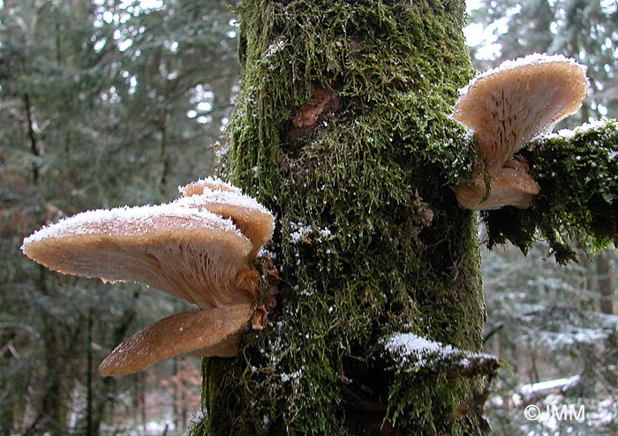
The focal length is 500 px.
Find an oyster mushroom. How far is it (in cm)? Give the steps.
Pixel: (169, 268)
Edge pixels: (24, 244), (255, 282)
Apparent size = √((255 − 24)² + (282 − 244)²) = 234 px
Actual size ≈ 10.0 cm
Depth = focal length × actual size ÷ apparent size = 500 × 10.0 ÷ 234 = 21.4 cm
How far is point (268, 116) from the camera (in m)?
0.264
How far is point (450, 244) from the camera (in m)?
0.253
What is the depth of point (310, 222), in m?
0.239
